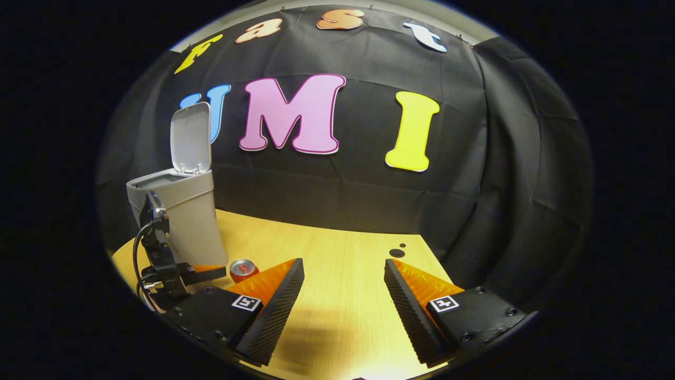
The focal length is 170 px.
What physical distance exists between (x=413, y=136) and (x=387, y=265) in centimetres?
48.7

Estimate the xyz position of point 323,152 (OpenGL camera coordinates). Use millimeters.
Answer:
(-48, 147, -503)

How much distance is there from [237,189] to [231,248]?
0.27 m

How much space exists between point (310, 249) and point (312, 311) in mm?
248

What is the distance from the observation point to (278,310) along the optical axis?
7.0 cm

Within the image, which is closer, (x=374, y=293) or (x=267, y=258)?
(x=374, y=293)

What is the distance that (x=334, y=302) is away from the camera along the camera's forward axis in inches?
11.87

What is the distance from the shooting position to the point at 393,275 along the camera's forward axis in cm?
11.3

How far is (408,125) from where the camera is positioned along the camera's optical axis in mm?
463

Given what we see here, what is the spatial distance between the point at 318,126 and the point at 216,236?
1.471 ft

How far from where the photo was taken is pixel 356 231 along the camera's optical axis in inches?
25.47

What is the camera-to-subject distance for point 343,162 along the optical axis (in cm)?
51.8

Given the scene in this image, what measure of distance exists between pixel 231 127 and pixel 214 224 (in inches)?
15.40

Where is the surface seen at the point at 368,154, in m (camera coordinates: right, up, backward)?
(0.092, 0.143, -0.505)

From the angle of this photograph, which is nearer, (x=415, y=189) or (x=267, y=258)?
(x=267, y=258)

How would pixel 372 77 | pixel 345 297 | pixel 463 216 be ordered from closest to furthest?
pixel 345 297 < pixel 372 77 < pixel 463 216

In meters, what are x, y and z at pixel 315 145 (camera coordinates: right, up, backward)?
(-0.072, 0.170, -0.494)

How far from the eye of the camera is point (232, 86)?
0.40 m

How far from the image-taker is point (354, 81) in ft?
1.35

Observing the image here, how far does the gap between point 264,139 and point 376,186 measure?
409 mm

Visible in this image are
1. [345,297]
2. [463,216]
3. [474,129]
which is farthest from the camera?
[463,216]

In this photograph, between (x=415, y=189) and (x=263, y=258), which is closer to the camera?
(x=263, y=258)

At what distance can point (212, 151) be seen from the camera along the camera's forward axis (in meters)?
0.49
